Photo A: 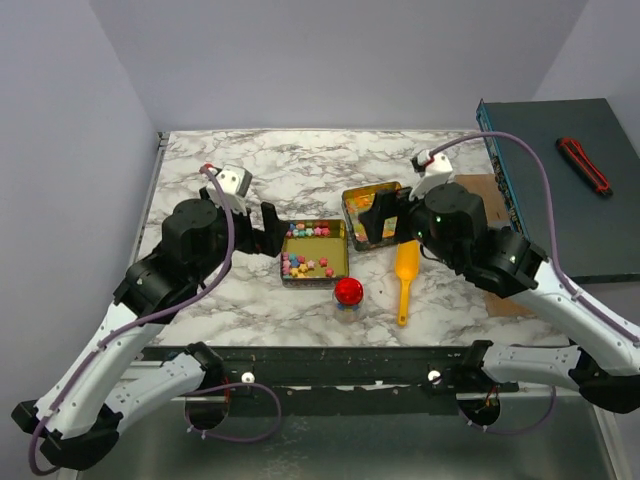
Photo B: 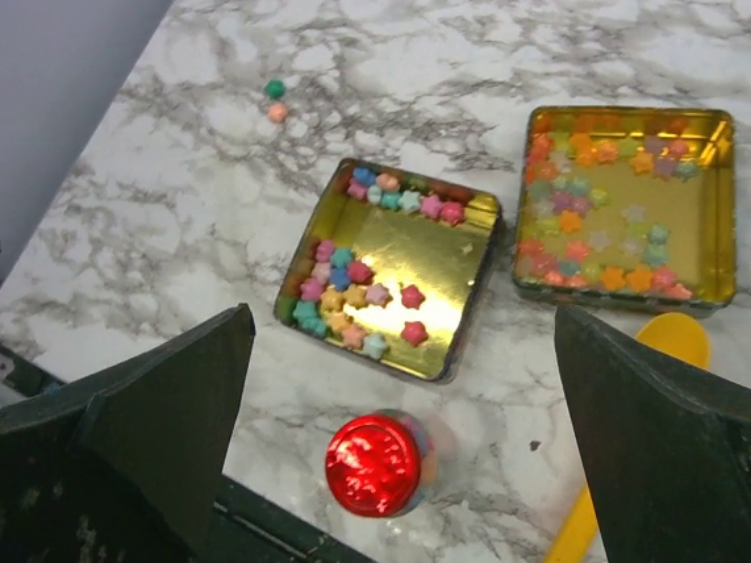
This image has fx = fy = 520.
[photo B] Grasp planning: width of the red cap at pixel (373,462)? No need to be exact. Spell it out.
Six centimetres.
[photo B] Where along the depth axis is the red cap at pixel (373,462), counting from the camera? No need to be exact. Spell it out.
Thirty-three centimetres.
